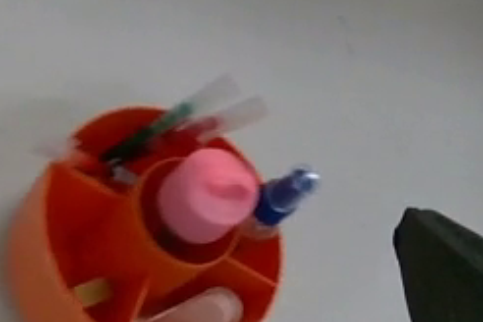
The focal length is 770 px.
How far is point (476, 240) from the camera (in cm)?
12.0
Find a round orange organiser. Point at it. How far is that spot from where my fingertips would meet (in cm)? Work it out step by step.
Where the fingertips would meet: at (167, 224), depth: about 14.9 cm
Round orange organiser: at (85, 228), depth: about 44.2 cm
Ahead = object depth - fingertip depth = 44.2 - 14.9 = 29.3 cm
Right of the fingertips: about -5.9 cm
Down from the fingertips: about 3.4 cm
Distance = sqrt(ahead^2 + right^2 + down^2) = sqrt(29.3^2 + (-5.9)^2 + 3.4^2) = 30.1 cm
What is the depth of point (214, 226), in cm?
37.3
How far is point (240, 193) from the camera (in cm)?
37.5
